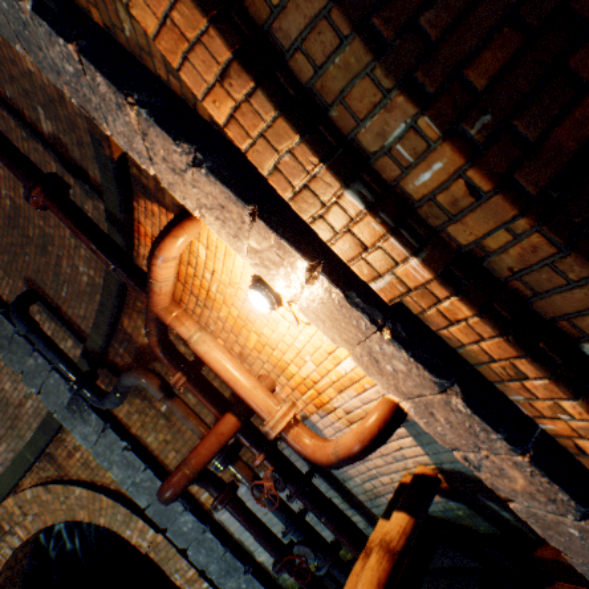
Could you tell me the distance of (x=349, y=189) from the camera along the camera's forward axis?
1264 mm

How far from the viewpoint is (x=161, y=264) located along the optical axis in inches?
127

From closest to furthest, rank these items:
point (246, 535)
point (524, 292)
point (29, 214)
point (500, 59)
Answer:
1. point (500, 59)
2. point (524, 292)
3. point (29, 214)
4. point (246, 535)

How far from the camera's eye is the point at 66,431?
22.6ft

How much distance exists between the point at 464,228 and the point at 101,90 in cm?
197

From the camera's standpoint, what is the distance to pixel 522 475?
185 centimetres

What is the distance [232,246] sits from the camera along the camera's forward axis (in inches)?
97.8

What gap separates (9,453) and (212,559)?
3.76 m

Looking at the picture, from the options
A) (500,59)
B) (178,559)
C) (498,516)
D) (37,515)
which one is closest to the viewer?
(500,59)

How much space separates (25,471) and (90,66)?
707cm

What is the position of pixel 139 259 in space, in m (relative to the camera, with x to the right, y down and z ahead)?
(-1.57, -0.38, 4.49)

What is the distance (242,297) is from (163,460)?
3756mm

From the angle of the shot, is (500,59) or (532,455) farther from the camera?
(532,455)

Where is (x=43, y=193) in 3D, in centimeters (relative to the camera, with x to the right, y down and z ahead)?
(-226, -94, 398)

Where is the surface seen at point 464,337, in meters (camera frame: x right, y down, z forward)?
(0.61, 0.15, 1.47)

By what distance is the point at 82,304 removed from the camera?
5.82 meters

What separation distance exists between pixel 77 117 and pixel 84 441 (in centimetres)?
482

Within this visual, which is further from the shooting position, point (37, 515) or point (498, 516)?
point (37, 515)

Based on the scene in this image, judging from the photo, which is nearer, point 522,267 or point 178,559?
point 522,267

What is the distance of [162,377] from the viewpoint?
17.0 ft

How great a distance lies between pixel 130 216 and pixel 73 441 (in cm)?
453

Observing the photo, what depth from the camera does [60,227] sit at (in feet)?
17.2

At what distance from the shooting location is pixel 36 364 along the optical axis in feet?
21.2
